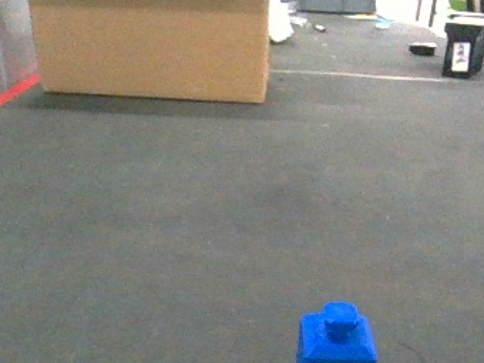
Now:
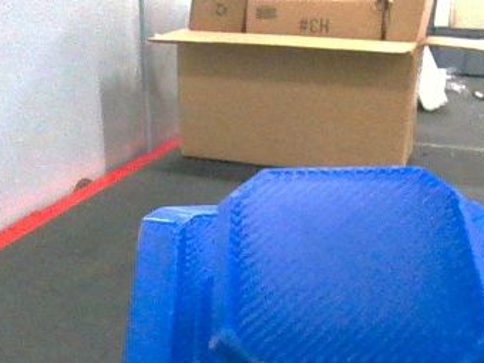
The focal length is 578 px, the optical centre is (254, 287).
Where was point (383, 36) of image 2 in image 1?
out of view
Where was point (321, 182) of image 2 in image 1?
moved
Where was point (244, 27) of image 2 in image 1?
out of view
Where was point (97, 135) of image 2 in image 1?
out of view
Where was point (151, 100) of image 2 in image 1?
[0, 35]
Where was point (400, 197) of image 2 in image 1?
moved
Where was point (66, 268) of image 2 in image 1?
out of view
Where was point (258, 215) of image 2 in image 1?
moved
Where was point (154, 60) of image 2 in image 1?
out of view
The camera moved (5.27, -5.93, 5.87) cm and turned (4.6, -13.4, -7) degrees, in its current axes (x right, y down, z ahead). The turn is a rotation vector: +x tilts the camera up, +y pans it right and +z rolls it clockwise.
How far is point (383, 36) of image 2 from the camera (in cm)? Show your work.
Same point in image 1: out of view, so can't triangulate
Estimated depth ≈ 104.3 cm
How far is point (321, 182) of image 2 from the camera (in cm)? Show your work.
Same point in image 1: it moved, so can't triangulate
Estimated depth ≈ 7.3 cm
